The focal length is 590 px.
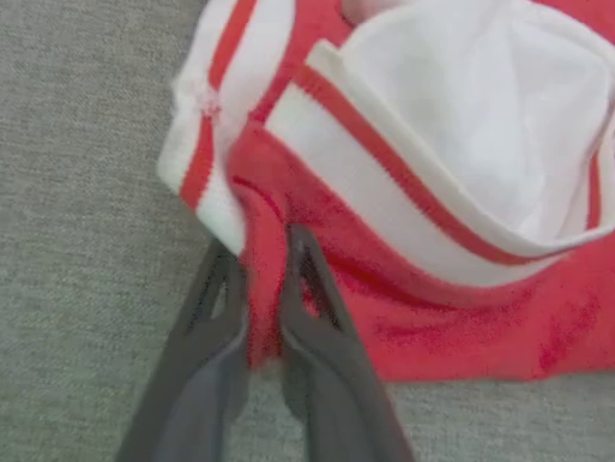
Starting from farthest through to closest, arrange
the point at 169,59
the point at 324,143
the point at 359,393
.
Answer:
the point at 169,59 > the point at 324,143 > the point at 359,393

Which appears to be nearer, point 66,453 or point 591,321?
point 66,453

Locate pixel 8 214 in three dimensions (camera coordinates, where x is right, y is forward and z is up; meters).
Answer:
(-0.069, 0.128, 0.004)

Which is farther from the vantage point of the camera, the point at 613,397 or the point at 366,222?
the point at 613,397

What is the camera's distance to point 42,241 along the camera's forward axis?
0.418 ft

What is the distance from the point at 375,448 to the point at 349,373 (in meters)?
0.011

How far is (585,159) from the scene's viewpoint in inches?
6.12

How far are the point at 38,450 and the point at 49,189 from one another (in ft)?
0.190

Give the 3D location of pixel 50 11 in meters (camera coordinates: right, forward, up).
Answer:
(-0.072, 0.153, 0.062)

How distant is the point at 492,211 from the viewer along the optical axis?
0.111 metres

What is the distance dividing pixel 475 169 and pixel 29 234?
9.6cm

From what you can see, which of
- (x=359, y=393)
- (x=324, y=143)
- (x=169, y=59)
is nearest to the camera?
(x=359, y=393)

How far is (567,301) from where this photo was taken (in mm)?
149

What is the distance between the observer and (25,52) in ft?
0.478

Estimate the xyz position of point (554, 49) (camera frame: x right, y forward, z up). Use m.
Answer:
(0.064, 0.158, 0.048)

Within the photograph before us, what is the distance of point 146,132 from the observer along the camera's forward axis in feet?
0.475

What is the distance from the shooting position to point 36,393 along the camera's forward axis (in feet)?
0.380

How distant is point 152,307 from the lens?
12.8cm

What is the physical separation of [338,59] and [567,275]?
0.297ft

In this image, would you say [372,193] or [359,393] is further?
[372,193]

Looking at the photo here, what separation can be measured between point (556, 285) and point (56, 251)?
11.9cm

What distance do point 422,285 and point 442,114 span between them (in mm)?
36

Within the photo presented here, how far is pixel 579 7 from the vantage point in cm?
21.0
